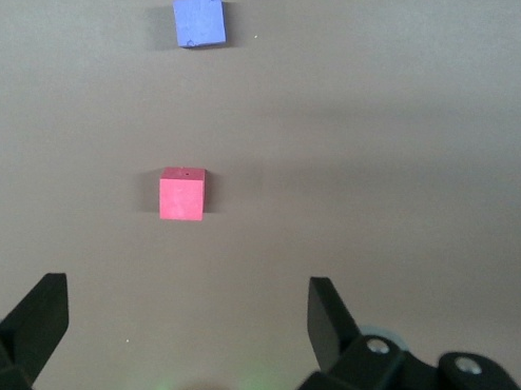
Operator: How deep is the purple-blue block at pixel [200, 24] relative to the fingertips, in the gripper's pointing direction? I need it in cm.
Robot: 37.3cm more.
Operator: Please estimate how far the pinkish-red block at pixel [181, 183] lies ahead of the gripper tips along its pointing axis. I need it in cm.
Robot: The pinkish-red block at pixel [181, 183]: 40.0cm.
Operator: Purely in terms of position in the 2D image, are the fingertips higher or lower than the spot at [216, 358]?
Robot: The fingertips are higher in the 2D image.
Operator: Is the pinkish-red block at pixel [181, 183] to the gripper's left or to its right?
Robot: The answer is left.
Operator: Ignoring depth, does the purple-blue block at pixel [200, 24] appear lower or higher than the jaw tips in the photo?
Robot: The purple-blue block at pixel [200, 24] is higher in the photo.
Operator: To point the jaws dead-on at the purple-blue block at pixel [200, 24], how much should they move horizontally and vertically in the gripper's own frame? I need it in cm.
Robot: You'd move 0.7cm to the left and 18.4cm up.
